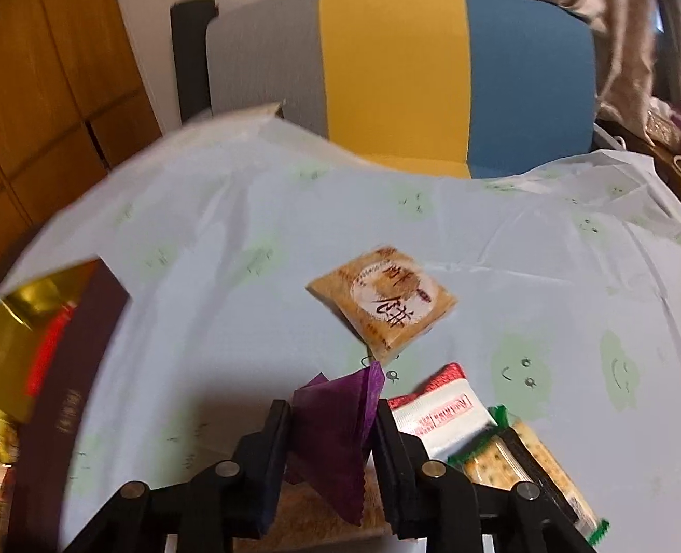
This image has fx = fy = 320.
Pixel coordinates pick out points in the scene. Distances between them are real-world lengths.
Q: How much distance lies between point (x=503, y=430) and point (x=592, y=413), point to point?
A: 8.4 cm.
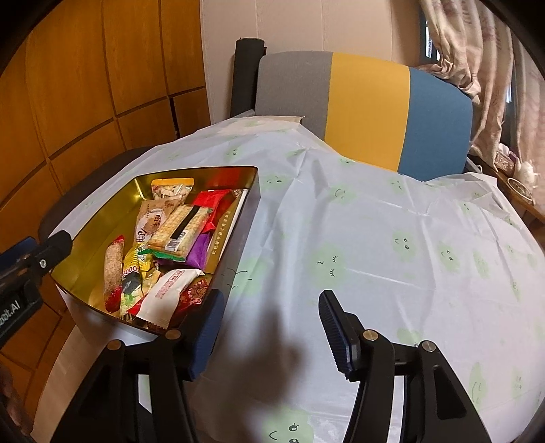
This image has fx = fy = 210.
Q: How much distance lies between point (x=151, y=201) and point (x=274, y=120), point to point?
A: 69.4 cm.
